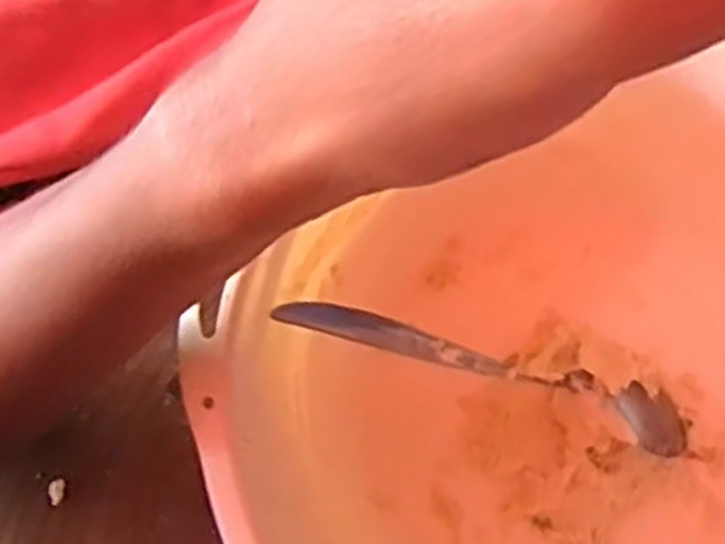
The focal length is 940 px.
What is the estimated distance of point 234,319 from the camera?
0.291m

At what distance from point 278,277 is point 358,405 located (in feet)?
0.280

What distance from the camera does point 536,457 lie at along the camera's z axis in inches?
14.34

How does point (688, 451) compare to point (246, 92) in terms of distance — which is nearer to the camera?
point (246, 92)

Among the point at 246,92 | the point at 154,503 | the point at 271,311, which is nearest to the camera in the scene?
the point at 246,92

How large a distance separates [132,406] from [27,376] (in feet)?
0.449

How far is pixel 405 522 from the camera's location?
0.372 metres

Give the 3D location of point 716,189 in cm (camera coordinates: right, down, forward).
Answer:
(14.2, -3.3, 38.0)

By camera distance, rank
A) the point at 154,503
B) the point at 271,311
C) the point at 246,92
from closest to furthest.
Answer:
the point at 246,92 < the point at 271,311 < the point at 154,503

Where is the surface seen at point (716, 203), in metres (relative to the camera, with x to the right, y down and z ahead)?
(0.142, -0.028, 0.382)

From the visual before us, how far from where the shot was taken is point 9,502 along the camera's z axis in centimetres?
37.4

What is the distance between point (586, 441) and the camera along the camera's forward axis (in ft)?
1.156

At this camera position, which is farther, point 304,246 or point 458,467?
point 458,467

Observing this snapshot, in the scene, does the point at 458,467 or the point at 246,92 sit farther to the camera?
the point at 458,467

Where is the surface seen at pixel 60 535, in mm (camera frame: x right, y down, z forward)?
(-120, 105, 370)

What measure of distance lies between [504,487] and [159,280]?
213 mm

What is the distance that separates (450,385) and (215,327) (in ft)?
0.404

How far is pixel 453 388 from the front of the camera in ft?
1.246

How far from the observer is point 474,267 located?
0.393 meters

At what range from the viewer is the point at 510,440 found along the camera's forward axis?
1.208ft

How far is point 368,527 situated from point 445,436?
0.153ft

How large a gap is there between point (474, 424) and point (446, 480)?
0.98 inches

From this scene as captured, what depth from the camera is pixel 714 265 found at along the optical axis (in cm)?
38.3
